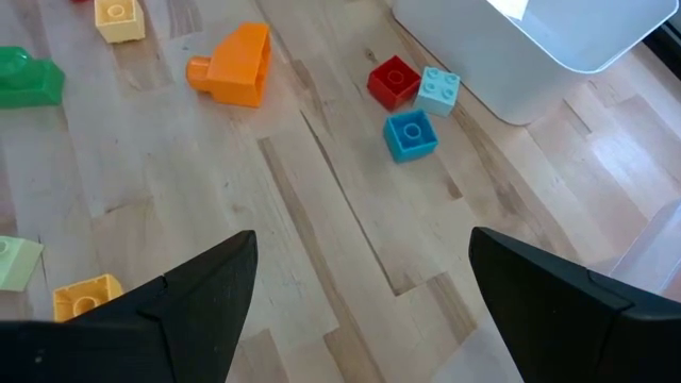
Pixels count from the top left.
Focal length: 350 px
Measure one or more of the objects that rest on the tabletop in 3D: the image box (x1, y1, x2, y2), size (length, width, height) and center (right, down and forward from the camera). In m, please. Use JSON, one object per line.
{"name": "orange toy block", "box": [186, 22, 271, 107], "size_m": [0.064, 0.060, 0.031], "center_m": [-0.090, -0.104, 0.285]}
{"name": "light blue toy block", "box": [384, 110, 438, 163], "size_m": [0.039, 0.038, 0.023], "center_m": [0.054, -0.041, 0.278]}
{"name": "red toy block", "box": [367, 55, 420, 111], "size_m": [0.036, 0.035, 0.023], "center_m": [0.045, -0.089, 0.296]}

